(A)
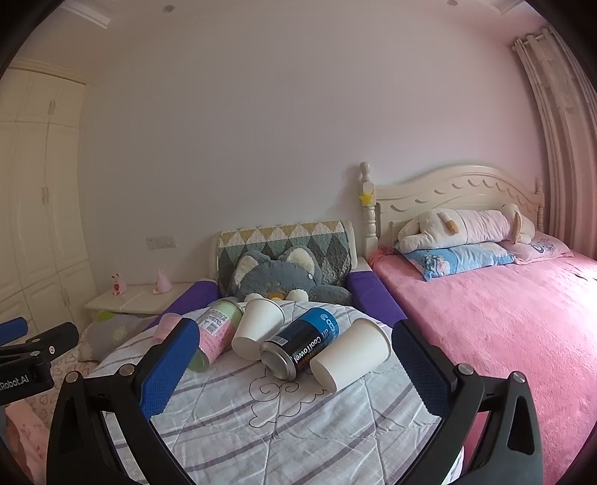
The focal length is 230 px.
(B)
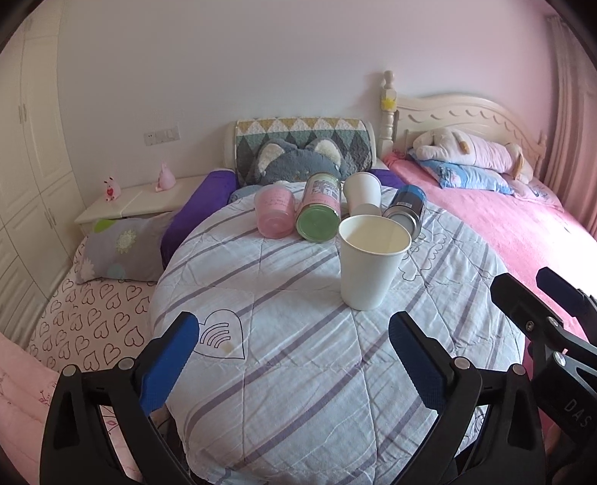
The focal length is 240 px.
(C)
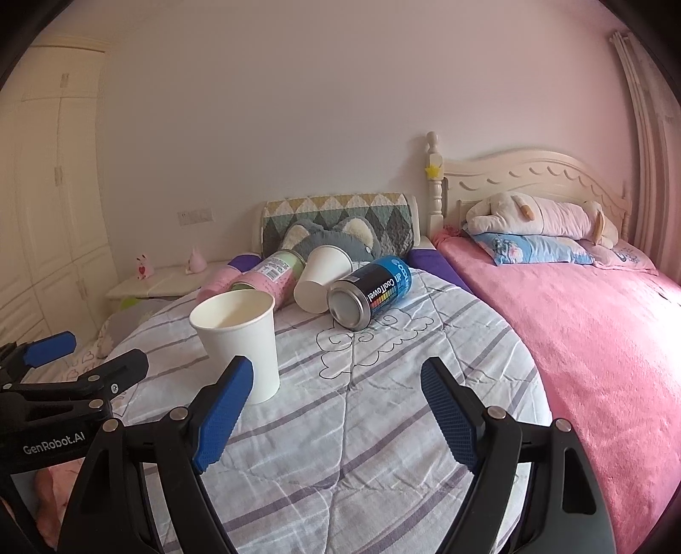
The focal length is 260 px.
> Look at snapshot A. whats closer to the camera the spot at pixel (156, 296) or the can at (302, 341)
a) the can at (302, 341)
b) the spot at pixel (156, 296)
a) the can at (302, 341)
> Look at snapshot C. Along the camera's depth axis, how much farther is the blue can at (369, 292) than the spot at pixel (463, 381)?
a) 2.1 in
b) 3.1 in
b) 3.1 in
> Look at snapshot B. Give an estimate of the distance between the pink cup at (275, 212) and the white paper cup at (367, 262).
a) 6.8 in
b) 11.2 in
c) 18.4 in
a) 6.8 in
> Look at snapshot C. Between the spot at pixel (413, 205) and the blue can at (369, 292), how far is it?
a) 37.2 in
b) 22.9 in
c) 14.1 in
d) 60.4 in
a) 37.2 in
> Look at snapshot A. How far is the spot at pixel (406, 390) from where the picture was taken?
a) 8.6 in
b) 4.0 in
a) 8.6 in
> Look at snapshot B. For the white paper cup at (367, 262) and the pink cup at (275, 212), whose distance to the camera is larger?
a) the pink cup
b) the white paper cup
a) the pink cup
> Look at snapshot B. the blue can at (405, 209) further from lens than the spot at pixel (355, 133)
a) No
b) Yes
a) No
